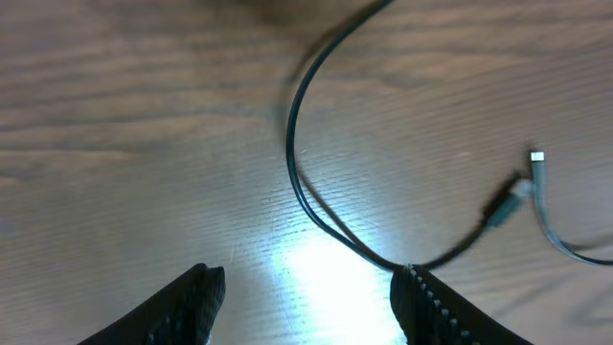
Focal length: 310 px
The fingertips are 0.12 m off the work surface.
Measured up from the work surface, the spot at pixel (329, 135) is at 0.00 m.
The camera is 0.20 m above the work surface.
